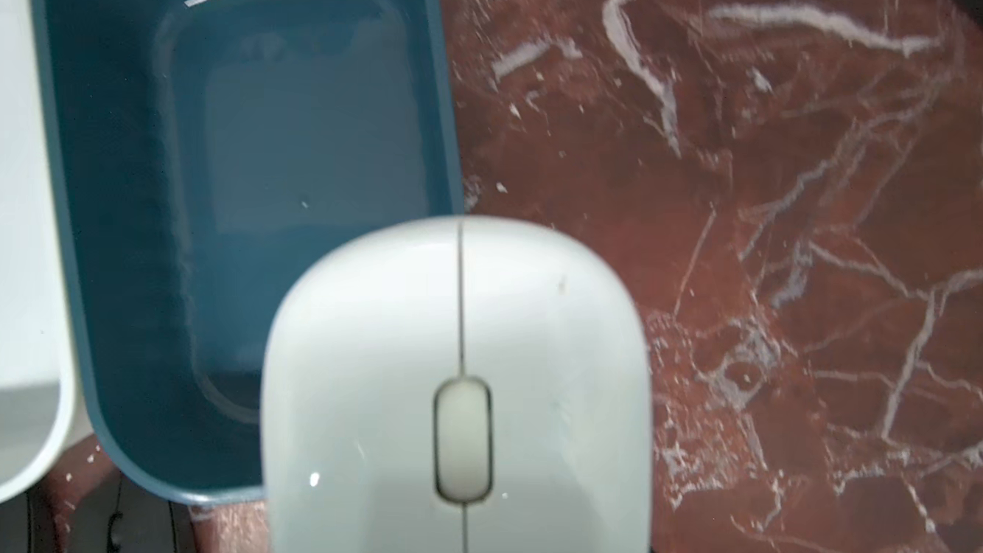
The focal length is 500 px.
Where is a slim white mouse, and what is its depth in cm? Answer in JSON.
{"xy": [458, 395], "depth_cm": 7.0}
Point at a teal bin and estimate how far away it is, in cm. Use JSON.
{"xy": [237, 18], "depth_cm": 26.4}
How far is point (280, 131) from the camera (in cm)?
26.6
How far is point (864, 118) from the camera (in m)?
0.275
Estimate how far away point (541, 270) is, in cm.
7.1
